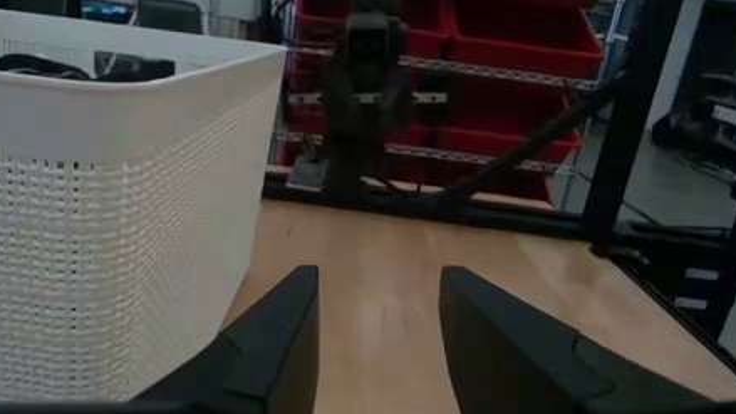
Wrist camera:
Checking pixel (451, 326) against pixel (260, 237), the one with less depth is pixel (451, 326).
Pixel (260, 237) and pixel (522, 207) sit about 41.1 centimetres from each other.
Measured from the camera, pixel (436, 312) is 52.8 centimetres away.
Measured point to point, pixel (436, 312) and pixel (295, 401) are 46.3 centimetres apart.
Pixel (451, 326) and pixel (725, 238) sit about 89.9 centimetres from each other.
